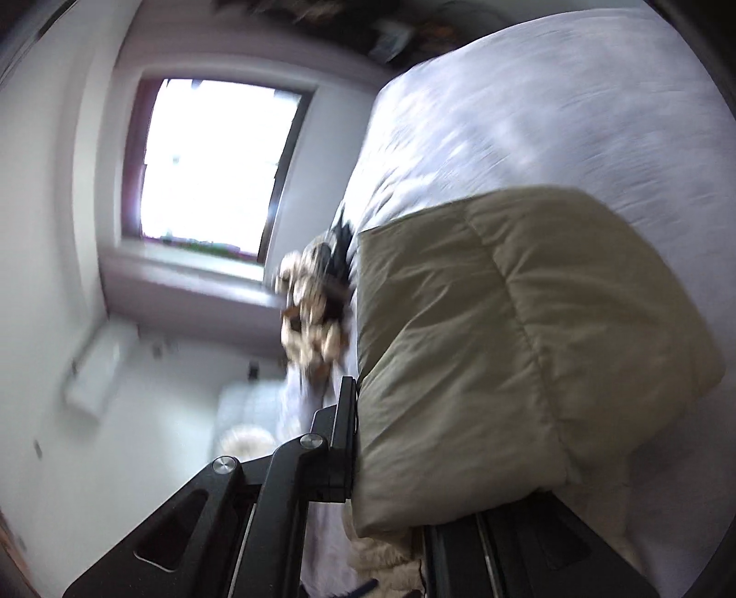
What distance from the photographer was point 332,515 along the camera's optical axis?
24.96 inches

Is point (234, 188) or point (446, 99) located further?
point (234, 188)

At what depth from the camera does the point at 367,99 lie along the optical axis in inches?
49.22

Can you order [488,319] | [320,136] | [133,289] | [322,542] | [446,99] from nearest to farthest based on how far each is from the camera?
[488,319], [446,99], [322,542], [320,136], [133,289]

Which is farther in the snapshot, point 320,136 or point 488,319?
point 320,136

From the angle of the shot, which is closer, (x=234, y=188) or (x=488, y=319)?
(x=488, y=319)

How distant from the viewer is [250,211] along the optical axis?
70.68 inches

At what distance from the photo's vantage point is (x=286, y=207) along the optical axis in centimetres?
164.8

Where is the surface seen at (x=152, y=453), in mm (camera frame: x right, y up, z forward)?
(-1448, -973, 1413)

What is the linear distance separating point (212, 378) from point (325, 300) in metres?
1.679

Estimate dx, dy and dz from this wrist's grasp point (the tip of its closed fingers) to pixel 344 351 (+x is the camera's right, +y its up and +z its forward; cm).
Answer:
(-4.3, -6.6, 65.2)

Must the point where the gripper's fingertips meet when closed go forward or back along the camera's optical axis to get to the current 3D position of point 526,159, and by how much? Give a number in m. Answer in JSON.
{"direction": "forward", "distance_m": 0.090}

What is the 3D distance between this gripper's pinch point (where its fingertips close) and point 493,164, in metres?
0.302

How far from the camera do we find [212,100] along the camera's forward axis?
48.72 inches

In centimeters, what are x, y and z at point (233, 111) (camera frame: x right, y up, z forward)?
(-78.7, 127.0, 132.1)

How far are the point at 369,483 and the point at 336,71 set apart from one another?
1623 millimetres

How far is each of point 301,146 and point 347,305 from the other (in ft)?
3.779

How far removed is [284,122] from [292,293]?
122.3cm

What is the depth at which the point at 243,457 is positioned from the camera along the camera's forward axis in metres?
1.264

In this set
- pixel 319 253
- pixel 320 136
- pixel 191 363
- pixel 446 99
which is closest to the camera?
pixel 446 99

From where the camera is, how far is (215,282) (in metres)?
1.855

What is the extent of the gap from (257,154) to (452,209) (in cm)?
186.0

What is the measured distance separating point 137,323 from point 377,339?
2.615 meters

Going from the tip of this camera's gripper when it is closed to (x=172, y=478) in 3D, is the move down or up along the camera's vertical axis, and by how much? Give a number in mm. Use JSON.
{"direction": "down", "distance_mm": 1063}

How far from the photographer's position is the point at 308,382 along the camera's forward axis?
0.895 m

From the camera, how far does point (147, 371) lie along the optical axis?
5.914 feet

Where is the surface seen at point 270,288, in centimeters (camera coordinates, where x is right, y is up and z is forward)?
(-63.9, 18.2, 197.2)
